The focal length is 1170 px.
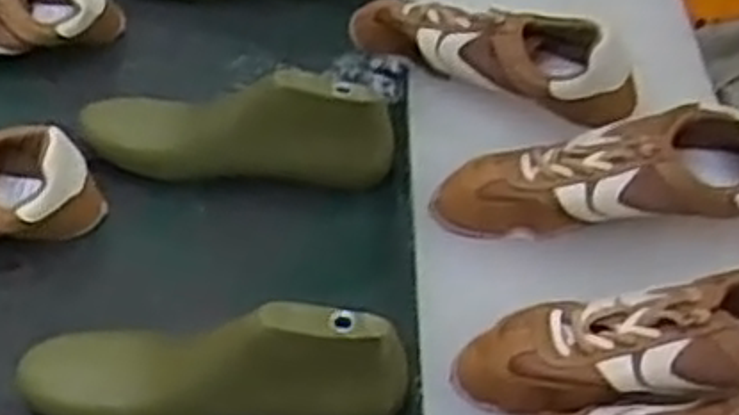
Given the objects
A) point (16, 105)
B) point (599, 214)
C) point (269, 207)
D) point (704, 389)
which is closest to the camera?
point (704, 389)

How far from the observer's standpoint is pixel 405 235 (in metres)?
0.865

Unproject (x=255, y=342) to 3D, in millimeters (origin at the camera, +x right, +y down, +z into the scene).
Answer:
(-69, 82, 706)

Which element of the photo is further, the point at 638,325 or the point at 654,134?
the point at 654,134

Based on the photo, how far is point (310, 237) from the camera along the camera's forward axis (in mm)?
868

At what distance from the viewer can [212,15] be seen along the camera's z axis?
110.6 cm

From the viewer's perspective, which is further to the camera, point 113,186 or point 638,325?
point 113,186

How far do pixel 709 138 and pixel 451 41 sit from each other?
8.31 inches

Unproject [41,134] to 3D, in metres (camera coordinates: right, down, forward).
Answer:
(-0.246, -0.055, 0.876)

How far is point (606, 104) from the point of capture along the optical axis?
2.915 feet

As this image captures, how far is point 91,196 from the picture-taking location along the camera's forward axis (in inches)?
35.03

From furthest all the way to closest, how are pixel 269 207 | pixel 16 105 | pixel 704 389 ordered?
pixel 16 105, pixel 269 207, pixel 704 389

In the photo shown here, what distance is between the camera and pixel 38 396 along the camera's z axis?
74.4cm

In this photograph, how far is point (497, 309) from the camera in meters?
0.896

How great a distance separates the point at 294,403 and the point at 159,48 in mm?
458

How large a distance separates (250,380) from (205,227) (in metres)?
0.182

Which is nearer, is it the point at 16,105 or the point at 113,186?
the point at 113,186

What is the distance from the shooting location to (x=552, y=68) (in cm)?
96.9

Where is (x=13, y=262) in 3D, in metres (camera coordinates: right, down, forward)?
(-0.256, 0.040, 0.835)

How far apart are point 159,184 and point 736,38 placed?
71.6 centimetres

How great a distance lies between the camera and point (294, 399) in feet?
2.377

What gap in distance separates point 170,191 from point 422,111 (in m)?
0.220

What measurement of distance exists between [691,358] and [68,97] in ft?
2.018
